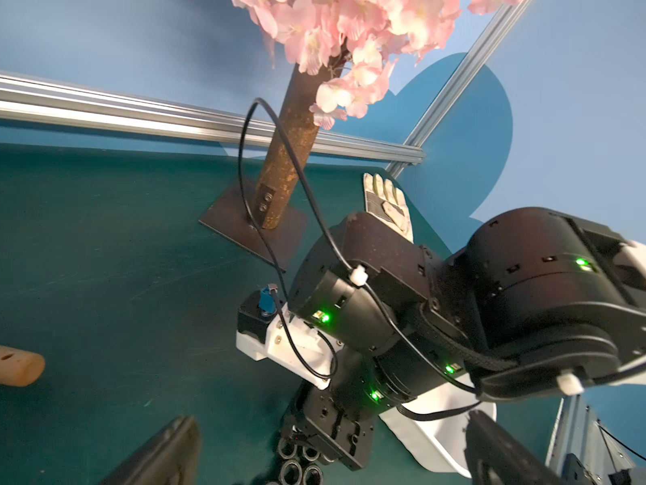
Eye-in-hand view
**Question:** camera to pixel (459, 322) distance pls
(in centimeters)
**Answer:** 14.3 cm

**Question:** Am I right that pixel (121, 313) is closer to the camera than pixel (195, 256), or not?
**Answer:** yes

**Question:** Judging by depth only, is pixel (239, 117) nearer to the viewer than pixel (344, 28)?
**Answer:** no

**Question:** Pick the farther one: pixel (43, 84) or pixel (373, 320).
**Answer:** pixel (43, 84)

